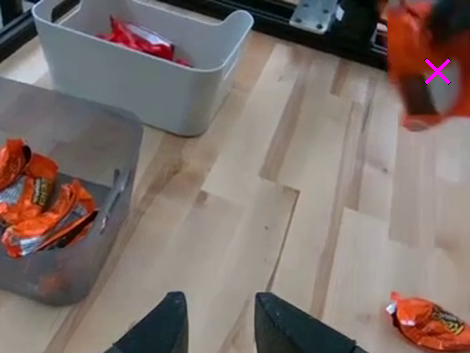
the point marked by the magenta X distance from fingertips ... 17.4 cm
